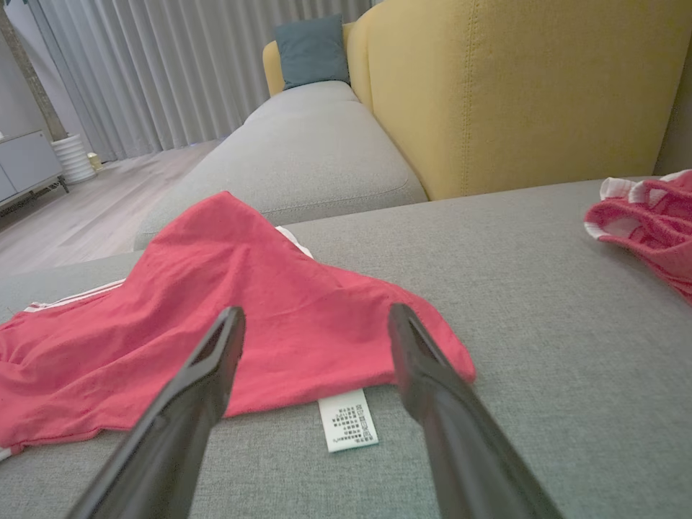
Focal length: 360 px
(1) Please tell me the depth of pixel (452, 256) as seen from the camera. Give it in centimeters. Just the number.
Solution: 30.4
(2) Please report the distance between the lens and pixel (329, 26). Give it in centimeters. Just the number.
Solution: 249.1
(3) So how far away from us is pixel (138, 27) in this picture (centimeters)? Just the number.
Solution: 312.6
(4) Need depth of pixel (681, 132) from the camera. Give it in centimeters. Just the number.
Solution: 51.7
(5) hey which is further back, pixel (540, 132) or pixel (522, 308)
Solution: pixel (540, 132)
